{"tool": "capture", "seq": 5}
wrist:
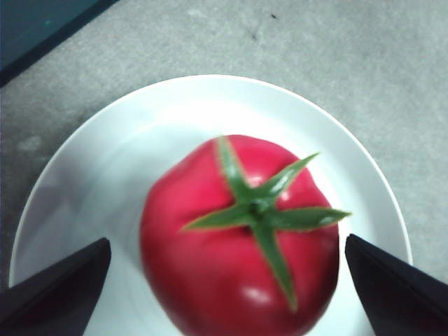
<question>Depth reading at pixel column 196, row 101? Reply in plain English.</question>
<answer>From where the picture was taken, pixel column 196, row 101 is about 18.0 centimetres away.</answer>
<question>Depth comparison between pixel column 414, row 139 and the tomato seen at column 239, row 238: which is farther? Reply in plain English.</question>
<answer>Between pixel column 414, row 139 and the tomato seen at column 239, row 238, the more distant from the lens is pixel column 414, row 139.</answer>
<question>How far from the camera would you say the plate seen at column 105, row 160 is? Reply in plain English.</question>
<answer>In camera coordinates, the plate seen at column 105, row 160 has a depth of 16.3 centimetres.</answer>
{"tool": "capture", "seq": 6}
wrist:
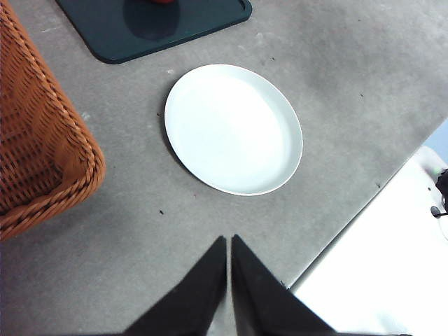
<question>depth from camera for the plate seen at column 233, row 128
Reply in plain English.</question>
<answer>Measured from the camera, the plate seen at column 233, row 128 is 41.9 centimetres away.</answer>
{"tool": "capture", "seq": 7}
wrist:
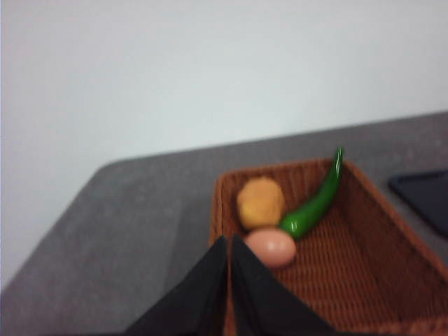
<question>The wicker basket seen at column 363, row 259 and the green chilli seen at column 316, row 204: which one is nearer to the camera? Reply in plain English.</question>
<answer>Weighing the wicker basket seen at column 363, row 259 against the green chilli seen at column 316, row 204 for camera distance, the nearer is the wicker basket.</answer>
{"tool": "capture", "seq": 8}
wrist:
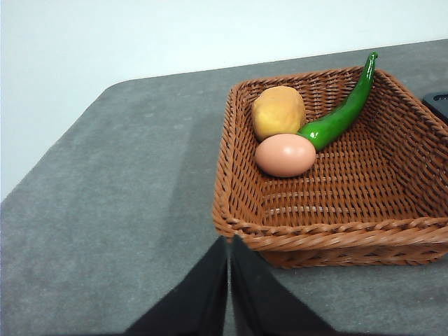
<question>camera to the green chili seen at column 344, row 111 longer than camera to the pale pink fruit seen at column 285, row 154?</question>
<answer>Yes</answer>
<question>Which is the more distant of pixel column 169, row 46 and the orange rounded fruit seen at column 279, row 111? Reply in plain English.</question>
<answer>Out of pixel column 169, row 46 and the orange rounded fruit seen at column 279, row 111, the one further from the camera is pixel column 169, row 46.</answer>
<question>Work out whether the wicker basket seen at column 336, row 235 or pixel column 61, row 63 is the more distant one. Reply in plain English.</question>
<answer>From the camera's viewpoint, the farther of the wicker basket seen at column 336, row 235 and pixel column 61, row 63 is pixel column 61, row 63.</answer>
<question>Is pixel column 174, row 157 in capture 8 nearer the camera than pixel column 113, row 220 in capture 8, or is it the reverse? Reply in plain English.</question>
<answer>Of pixel column 174, row 157 in capture 8 and pixel column 113, row 220 in capture 8, the lower depth value goes to pixel column 113, row 220 in capture 8.</answer>
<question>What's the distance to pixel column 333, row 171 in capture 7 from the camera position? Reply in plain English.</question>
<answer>Measured from the camera, pixel column 333, row 171 in capture 7 is 43.5 centimetres away.</answer>
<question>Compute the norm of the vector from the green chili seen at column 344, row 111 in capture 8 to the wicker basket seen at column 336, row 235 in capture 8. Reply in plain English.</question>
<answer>The distance of the green chili seen at column 344, row 111 in capture 8 from the wicker basket seen at column 336, row 235 in capture 8 is about 21.5 centimetres.</answer>
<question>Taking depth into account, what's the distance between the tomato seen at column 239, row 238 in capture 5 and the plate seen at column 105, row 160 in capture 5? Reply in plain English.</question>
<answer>Measured in 3D, the distance from the tomato seen at column 239, row 238 in capture 5 to the plate seen at column 105, row 160 in capture 5 is 9.6 centimetres.</answer>
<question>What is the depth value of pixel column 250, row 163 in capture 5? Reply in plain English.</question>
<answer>From the lens, pixel column 250, row 163 in capture 5 is about 11.0 centimetres away.</answer>
